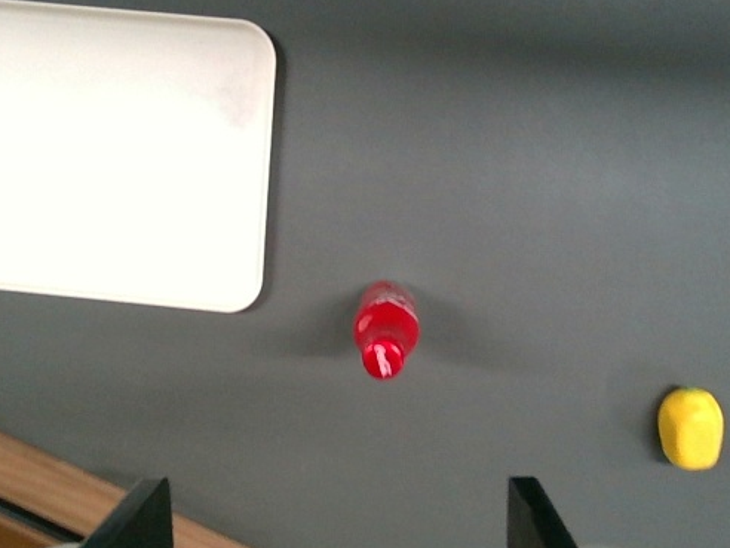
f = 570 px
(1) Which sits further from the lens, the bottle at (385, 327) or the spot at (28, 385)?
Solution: spot at (28, 385)
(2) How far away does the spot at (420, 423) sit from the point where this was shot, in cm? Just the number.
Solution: 57.2
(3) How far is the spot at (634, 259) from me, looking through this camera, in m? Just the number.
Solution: 0.541
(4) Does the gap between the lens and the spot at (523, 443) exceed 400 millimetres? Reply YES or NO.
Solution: YES
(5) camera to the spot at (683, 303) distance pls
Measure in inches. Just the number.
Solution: 21.5
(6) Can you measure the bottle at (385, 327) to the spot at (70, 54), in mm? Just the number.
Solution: 395
